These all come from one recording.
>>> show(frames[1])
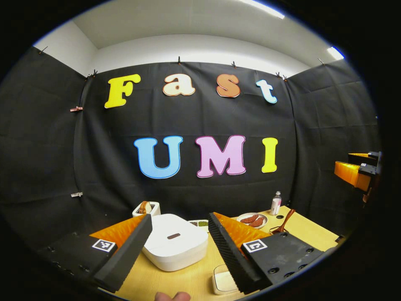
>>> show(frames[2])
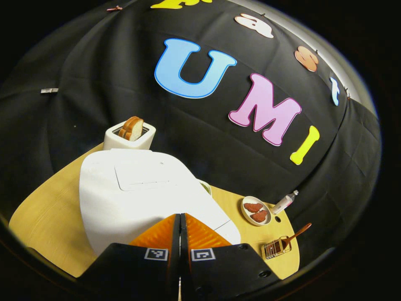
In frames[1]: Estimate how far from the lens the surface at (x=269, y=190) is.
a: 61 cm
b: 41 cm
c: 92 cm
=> c
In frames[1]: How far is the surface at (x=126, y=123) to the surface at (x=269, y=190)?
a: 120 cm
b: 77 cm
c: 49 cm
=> a
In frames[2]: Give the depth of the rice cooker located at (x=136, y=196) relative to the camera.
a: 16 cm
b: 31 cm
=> a
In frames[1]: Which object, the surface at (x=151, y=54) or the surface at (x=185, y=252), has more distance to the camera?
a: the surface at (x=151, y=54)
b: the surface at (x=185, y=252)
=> a
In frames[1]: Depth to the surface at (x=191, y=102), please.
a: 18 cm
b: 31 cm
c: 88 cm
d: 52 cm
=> c
